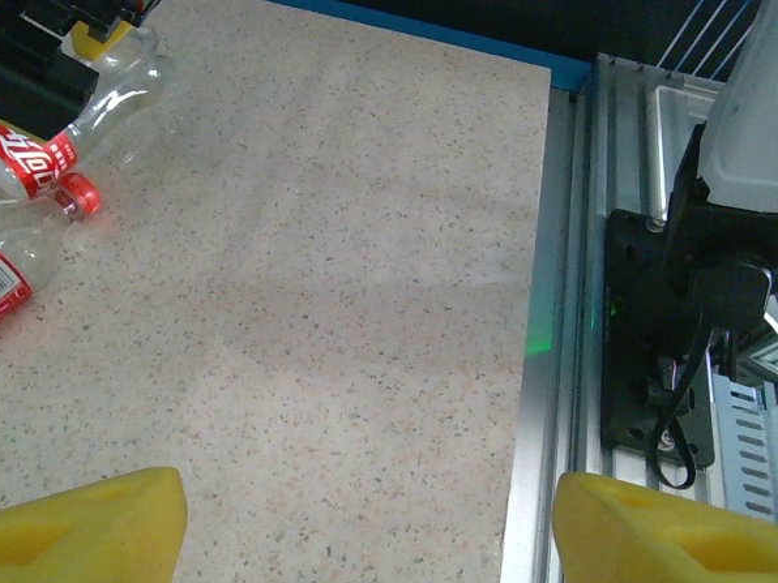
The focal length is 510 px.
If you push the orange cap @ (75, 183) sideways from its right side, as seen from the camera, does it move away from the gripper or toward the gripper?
Away from the gripper.
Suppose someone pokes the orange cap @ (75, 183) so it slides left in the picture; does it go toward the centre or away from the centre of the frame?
Away from the centre.
